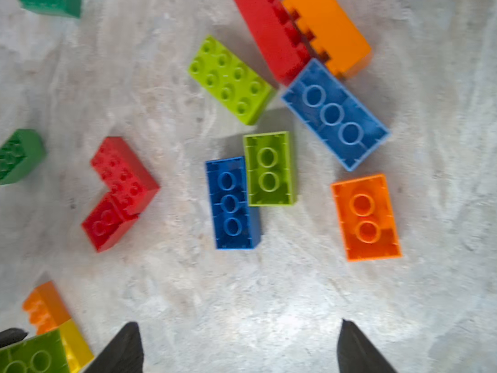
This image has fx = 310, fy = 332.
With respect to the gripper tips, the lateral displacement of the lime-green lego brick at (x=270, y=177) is 2.4 cm right.
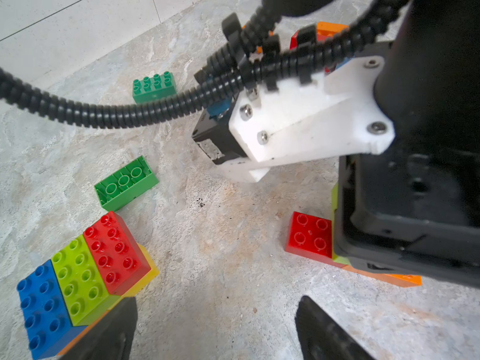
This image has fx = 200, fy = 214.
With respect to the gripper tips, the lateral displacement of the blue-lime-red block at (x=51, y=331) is 11.9 cm left.
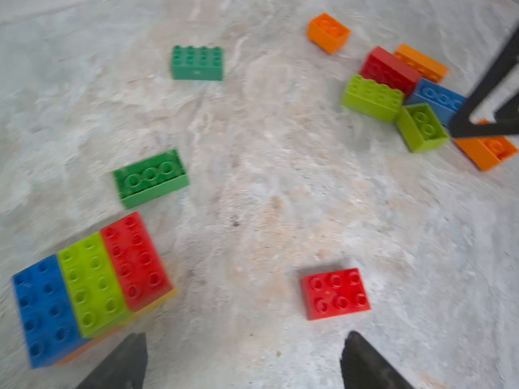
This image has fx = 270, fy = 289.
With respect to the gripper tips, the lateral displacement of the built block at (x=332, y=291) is 7.0 cm right.
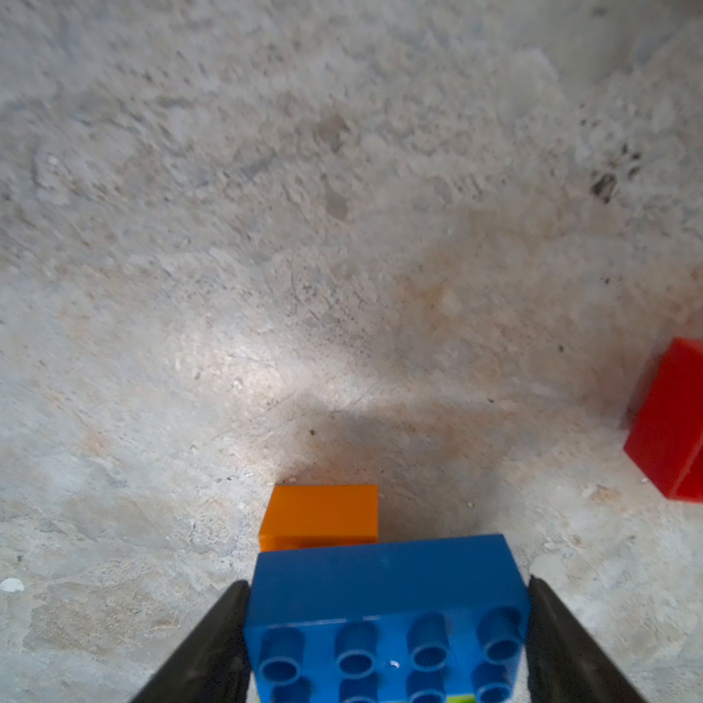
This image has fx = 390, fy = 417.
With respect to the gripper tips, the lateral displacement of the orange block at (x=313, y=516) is 1.9 cm left.
